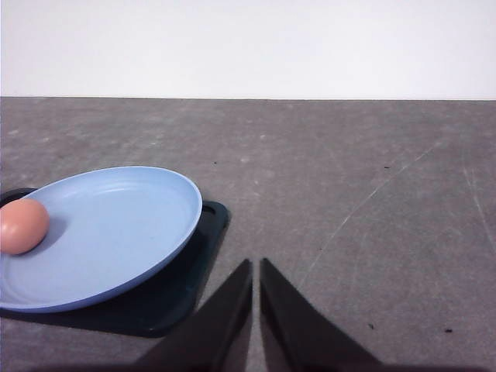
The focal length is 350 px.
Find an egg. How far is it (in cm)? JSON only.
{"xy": [25, 220], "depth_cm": 30.8}
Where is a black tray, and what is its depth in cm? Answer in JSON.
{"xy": [147, 311], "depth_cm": 26.1}
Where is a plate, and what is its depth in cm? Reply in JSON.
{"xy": [122, 220], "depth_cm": 35.2}
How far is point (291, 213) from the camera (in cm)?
37.1
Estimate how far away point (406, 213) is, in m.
0.365
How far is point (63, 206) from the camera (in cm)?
36.8
